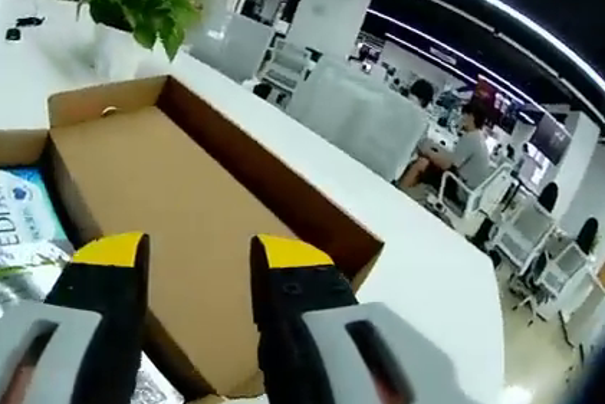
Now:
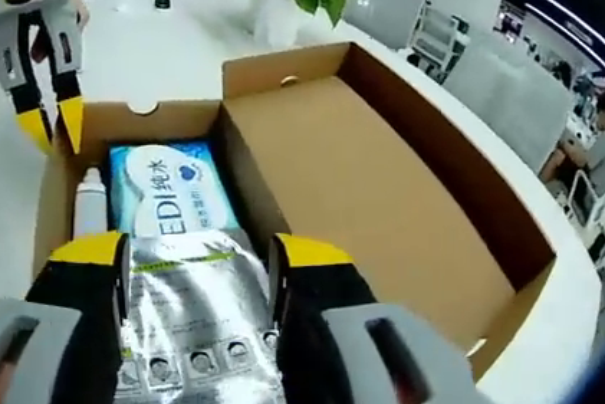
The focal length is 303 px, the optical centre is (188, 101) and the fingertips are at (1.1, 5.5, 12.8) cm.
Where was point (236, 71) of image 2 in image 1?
[60, 102]
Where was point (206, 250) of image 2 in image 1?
[38, 258]
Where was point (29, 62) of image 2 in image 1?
out of view
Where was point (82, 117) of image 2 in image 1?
out of view
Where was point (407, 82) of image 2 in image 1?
[219, 111]
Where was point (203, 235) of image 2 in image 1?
[35, 245]
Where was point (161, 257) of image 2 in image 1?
[2, 264]
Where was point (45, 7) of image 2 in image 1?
out of view
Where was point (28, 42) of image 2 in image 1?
out of view
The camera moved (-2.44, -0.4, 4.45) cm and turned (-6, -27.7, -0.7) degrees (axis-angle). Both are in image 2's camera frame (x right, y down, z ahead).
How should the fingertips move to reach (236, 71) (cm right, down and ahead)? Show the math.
Match in image 1: (60, 102)
Lens distortion: too large to triangulate
Depth by eye ≈ 28.5 cm
Right of the camera = (x - centre x) × depth / focal length = (236 - 188) × 28.5 / 303 = 4.5 cm
Down from the camera = (y - centre y) × depth / focal length = (71 - 101) × 28.5 / 303 = -2.8 cm
From the fingertips = (right, down, depth) - fingertips = (4.5, -2.8, 28.5) - (1.1, 5.5, 12.8) = (3.4, -8.3, 15.7) cm
Between the fingers? no
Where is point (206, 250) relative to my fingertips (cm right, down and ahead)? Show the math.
Match in image 1: (38, 258)
Lens distortion: too large to triangulate
Depth by eye ≈ 18.6 cm
Right of the camera ≈ 1.2 cm
Down from the camera ≈ 10.0 cm
From the fingertips = (right, down, depth) - fingertips = (1.2, 10.0, 18.6) - (1.1, 5.5, 12.8) = (0.1, 4.5, 5.8) cm
Between the fingers? no
